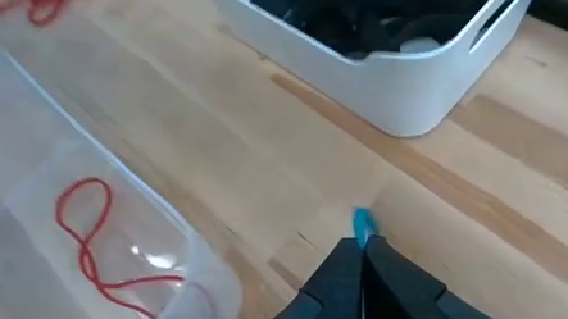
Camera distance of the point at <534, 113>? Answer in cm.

23.0

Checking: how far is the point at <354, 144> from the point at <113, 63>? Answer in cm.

20.1

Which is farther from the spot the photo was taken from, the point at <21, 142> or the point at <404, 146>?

point at <21, 142>

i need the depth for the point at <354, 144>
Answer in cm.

25.0

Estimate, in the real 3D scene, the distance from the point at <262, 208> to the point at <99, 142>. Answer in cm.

13.1

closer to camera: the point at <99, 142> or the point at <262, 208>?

point at <262, 208>

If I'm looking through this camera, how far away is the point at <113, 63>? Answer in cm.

33.4

